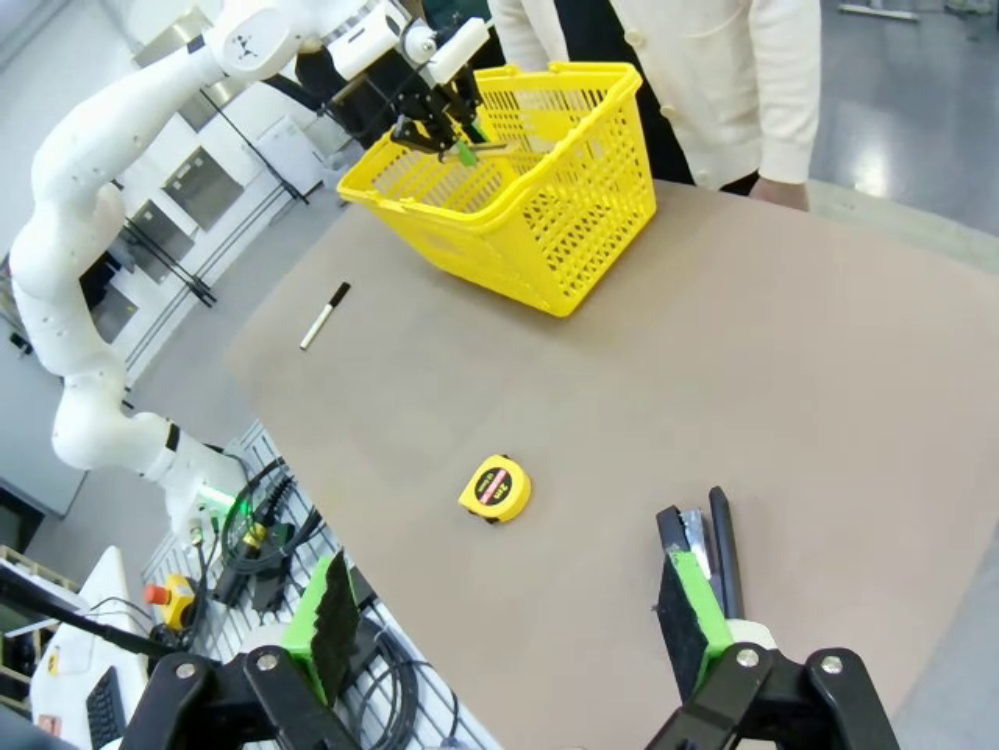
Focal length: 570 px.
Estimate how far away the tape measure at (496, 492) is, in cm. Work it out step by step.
True size ≈ 5.8 cm
Opposite edges: (481, 515), (517, 464)
Size in pixels = √((517 - 481)² + (515 - 464)²) = 62 px
Distance from the camera = focal length · true size / size in pixels = 570 · 5.8 / 62 = 53.3 cm
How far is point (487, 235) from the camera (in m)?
0.50
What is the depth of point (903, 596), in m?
0.31
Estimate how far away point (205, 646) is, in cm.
83.6
